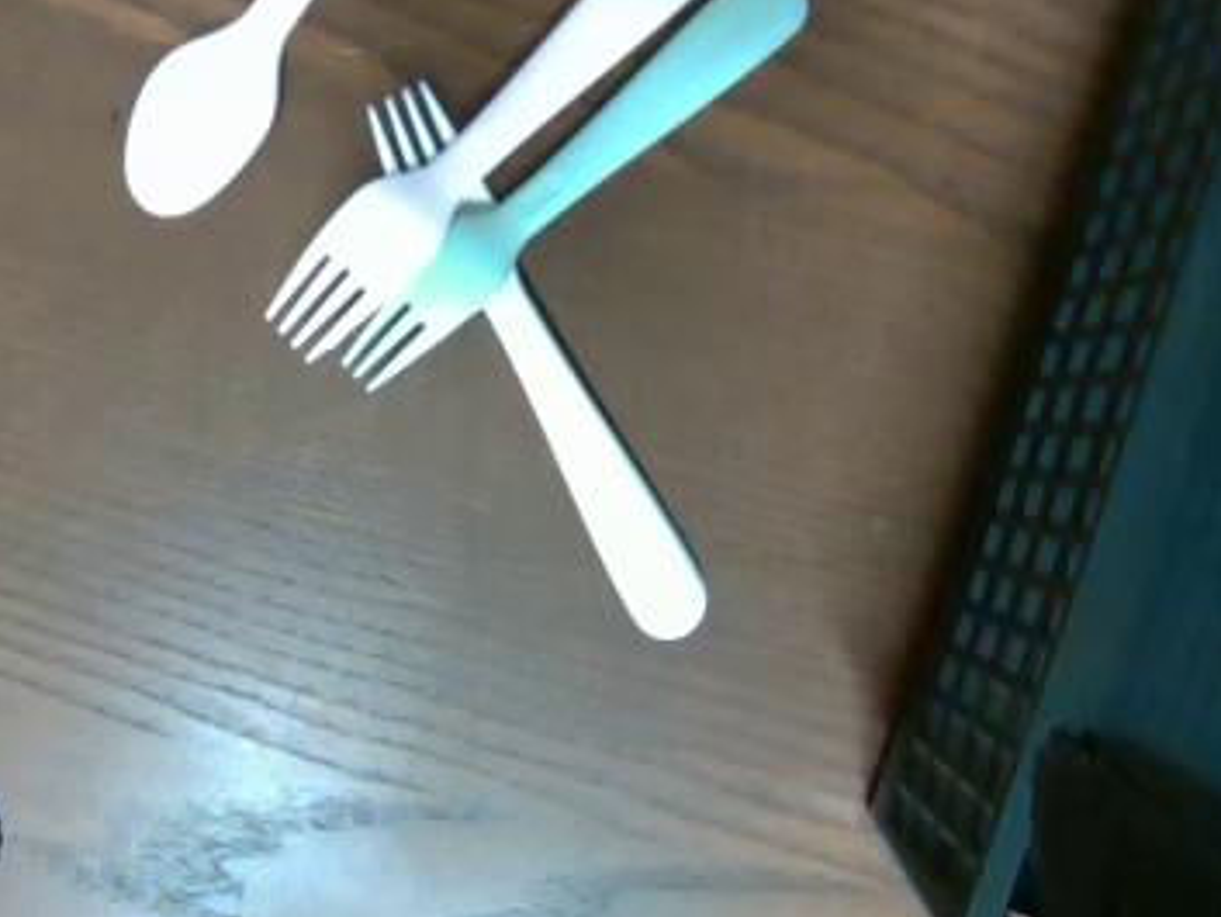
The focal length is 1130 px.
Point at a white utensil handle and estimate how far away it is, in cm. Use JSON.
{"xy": [648, 562], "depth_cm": 30.5}
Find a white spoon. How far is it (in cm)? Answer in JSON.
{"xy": [202, 115], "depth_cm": 29.5}
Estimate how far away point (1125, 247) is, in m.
0.267
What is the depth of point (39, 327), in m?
0.296
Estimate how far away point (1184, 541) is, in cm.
30.9
